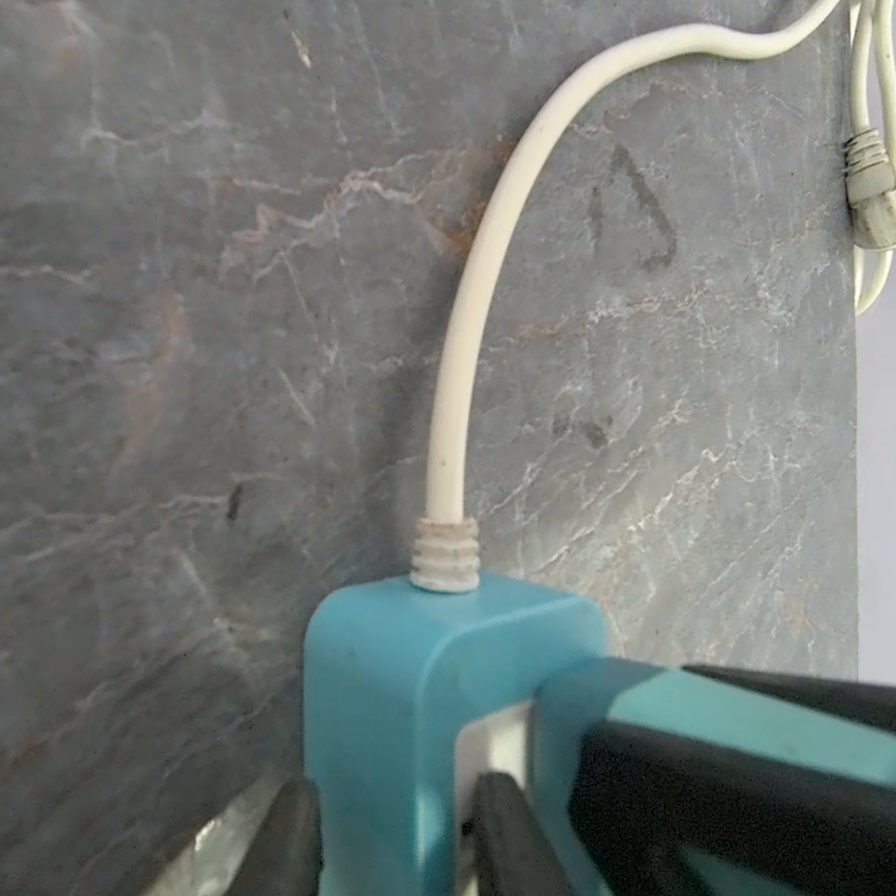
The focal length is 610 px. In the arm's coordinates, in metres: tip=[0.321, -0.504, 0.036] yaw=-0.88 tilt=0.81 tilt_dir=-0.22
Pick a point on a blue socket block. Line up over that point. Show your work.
Blue socket block: pixel (415, 663)
Spot straight below the gripper: (375, 819)
Error right in the picture: about 0.002 m
Error up in the picture: about 0.024 m
Picture right, in the arm's axes = (cos(yaw), sin(yaw)) = (cos(-0.88), sin(-0.88)) = (0.637, -0.771)
Picture up, in the arm's axes = (-sin(yaw), cos(yaw)) = (0.771, 0.637)
Move = error right * picture right + error up * picture up = 0.002 * (0.637, -0.771) + 0.024 * (0.771, 0.637) = (0.020, 0.014) m
Target = tip + move = (0.321, -0.504) + (0.020, 0.014) = (0.341, -0.490) m
Length of the move = sqrt(0.020^2 + 0.014^2) = 0.024 m
Lined up before moving (within 0.02 m)? 0.024 >= 0.02, so no
